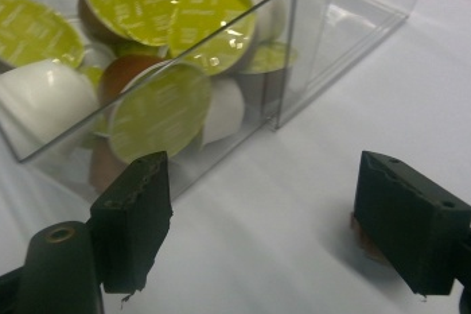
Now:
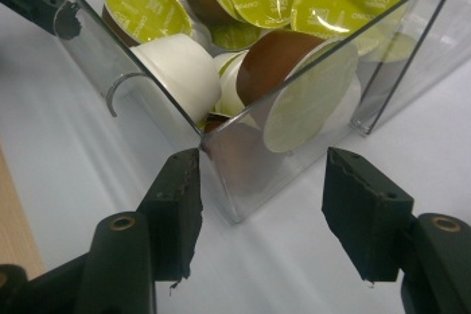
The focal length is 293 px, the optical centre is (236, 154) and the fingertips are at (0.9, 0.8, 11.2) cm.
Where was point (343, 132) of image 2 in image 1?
[244, 131]
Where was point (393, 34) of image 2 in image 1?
[264, 44]
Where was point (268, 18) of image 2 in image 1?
[155, 36]
